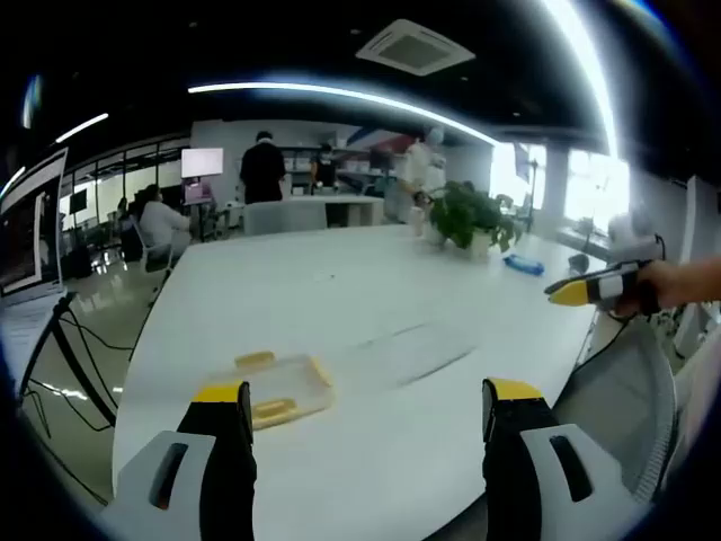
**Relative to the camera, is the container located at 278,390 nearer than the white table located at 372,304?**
yes

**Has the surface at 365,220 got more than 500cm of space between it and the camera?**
no

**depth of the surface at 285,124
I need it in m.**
3.972m

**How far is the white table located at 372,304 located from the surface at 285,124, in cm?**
490.4cm

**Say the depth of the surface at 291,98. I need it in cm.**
335.0cm

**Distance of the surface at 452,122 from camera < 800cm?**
yes

